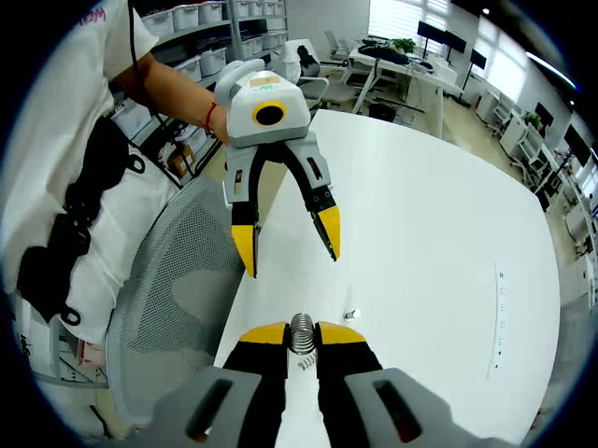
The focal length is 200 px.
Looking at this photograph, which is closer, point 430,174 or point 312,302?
point 312,302

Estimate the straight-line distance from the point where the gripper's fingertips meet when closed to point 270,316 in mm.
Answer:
201

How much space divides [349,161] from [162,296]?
0.499 meters

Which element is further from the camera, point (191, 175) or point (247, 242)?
point (191, 175)

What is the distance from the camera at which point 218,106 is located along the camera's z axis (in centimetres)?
20.5

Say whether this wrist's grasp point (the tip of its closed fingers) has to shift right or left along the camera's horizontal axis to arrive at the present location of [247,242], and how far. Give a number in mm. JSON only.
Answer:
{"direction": "left", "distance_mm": 54}

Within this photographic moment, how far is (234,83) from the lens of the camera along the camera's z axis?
12.9 cm

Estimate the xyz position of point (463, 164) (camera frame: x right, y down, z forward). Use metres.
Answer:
(0.545, -0.226, 0.474)

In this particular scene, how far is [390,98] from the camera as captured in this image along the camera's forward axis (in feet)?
6.927

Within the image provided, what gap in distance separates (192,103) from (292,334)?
310mm

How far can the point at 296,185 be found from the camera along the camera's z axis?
0.431m

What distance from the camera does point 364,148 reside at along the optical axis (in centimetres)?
49.0

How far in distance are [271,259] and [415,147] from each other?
532 millimetres

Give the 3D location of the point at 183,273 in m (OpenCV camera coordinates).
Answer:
(-0.205, 0.074, 0.287)

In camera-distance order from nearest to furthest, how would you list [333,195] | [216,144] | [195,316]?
[195,316] < [333,195] < [216,144]

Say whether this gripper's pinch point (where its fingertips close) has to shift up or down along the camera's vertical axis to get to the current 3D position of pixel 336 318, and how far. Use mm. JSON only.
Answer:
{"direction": "down", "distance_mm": 82}

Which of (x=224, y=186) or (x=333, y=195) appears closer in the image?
(x=224, y=186)

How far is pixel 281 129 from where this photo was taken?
16.5 cm

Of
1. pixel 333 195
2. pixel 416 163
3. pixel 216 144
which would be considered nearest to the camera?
pixel 333 195

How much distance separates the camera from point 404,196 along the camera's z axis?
16.11 inches

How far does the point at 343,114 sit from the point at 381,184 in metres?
0.340

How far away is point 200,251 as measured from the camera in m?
0.317

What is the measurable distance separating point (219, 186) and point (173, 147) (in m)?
1.389

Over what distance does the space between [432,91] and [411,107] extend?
17.08 inches

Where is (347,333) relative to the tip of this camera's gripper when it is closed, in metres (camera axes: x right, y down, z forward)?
(0.018, -0.010, -0.038)

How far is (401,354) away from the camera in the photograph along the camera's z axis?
0.838ft

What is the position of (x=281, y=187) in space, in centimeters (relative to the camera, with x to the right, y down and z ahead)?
(-4.8, -9.8, 42.9)
